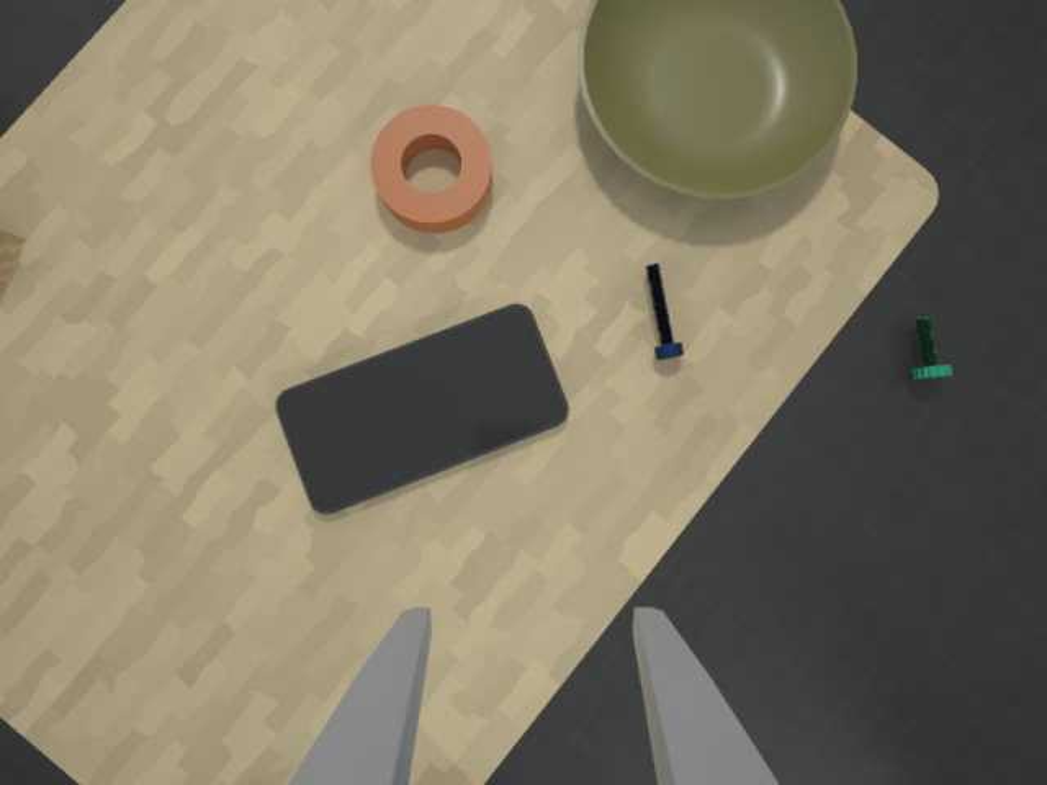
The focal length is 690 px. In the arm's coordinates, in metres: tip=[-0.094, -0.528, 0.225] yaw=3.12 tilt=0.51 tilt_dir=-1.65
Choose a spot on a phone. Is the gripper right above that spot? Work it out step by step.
Phone: pixel (421, 408)
Spot straight below the gripper: (516, 501)
Error right in the image ~ -0.050 m
Error up in the image ~ 0.050 m
Image right, in the arm's axes = (cos(yaw), sin(yaw)) = (cos(3.12), sin(3.12)) = (-1.000, 0.022)
Image up, in the arm's axes = (-sin(yaw), cos(yaw)) = (-0.022, -1.000)
Move = error right * image right + error up * image up = -0.050 * (-1.000, 0.022) + 0.050 * (-0.022, -1.000) = (0.049, -0.051) m
New position = tip + move = (-0.094, -0.528) + (0.049, -0.051) = (-0.045, -0.579) m
Length of the move = sqrt(0.049**2 + (-0.051)**2) = 0.071 m
Lined up (within 0.02 m)? 0.071 >= 0.02, so no
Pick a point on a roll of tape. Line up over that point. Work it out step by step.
Roll of tape: pixel (422, 138)
Spot straight below the gripper: (516, 501)
Error right in the image ~ -0.049 m
Error up in the image ~ 0.193 m
Image right, in the arm's axes = (cos(yaw), sin(yaw)) = (cos(3.12), sin(3.12)) = (-1.000, 0.022)
Image up, in the arm's axes = (-sin(yaw), cos(yaw)) = (-0.022, -1.000)
Move = error right * image right + error up * image up = -0.049 * (-1.000, 0.022) + 0.193 * (-0.022, -1.000) = (0.045, -0.194) m
New position = tip + move = (-0.094, -0.528) + (0.045, -0.194) = (-0.049, -0.722) m
Length of the move = sqrt(0.045**2 + (-0.194)**2) = 0.199 m
Lined up already (within 0.02 m)? 0.199 >= 0.02, so no
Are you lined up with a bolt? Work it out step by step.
Bolt: pixel (661, 316)
Spot straight below the gripper: (516, 501)
Error right in the image ~ 0.078 m
Error up in the image ~ 0.099 m
Image right, in the arm's axes = (cos(yaw), sin(yaw)) = (cos(3.12), sin(3.12)) = (-1.000, 0.022)
Image up, in the arm's axes = (-sin(yaw), cos(yaw)) = (-0.022, -1.000)
Move = error right * image right + error up * image up = 0.078 * (-1.000, 0.022) + 0.099 * (-0.022, -1.000) = (-0.080, -0.097) m
New position = tip + move = (-0.094, -0.528) + (-0.080, -0.097) = (-0.174, -0.625) m
Length of the move = sqrt((-0.080)**2 + (-0.097)**2) = 0.126 m
Lined up (within 0.02 m)? 0.126 >= 0.02, so no
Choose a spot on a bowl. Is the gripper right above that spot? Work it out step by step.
Bowl: pixel (718, 89)
Spot straight below the gripper: (516, 501)
Error right in the image ~ 0.114 m
Error up in the image ~ 0.228 m
Image right, in the arm's axes = (cos(yaw), sin(yaw)) = (cos(3.12), sin(3.12)) = (-1.000, 0.022)
Image up, in the arm's axes = (-sin(yaw), cos(yaw)) = (-0.022, -1.000)
Move = error right * image right + error up * image up = 0.114 * (-1.000, 0.022) + 0.228 * (-0.022, -1.000) = (-0.119, -0.225) m
New position = tip + move = (-0.094, -0.528) + (-0.119, -0.225) = (-0.213, -0.753) m
Length of the move = sqrt((-0.119)**2 + (-0.225)**2) = 0.255 m
Lined up (within 0.02 m)? 0.255 >= 0.02, so no
